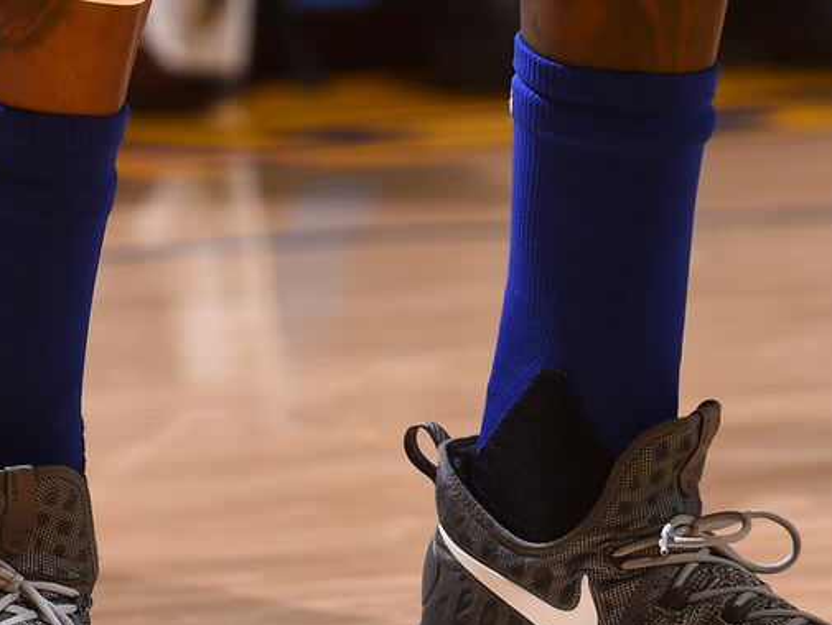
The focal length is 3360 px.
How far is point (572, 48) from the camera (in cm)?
173.8
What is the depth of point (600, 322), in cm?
176.2
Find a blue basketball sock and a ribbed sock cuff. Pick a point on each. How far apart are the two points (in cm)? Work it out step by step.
Blue basketball sock: at (592, 281), depth ~ 176.1 cm
Ribbed sock cuff: at (613, 104), depth ~ 173.5 cm
Offset in the image plane ~ 9.0 cm
Depth offset = 176.1 - 173.5 = 2.6 cm
Straight-line distance = sqrt(offset in the image plane**2 + depth offset**2) = sqrt(9.0**2 + 2.6**2) = 9.4 cm
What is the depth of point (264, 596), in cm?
216.8
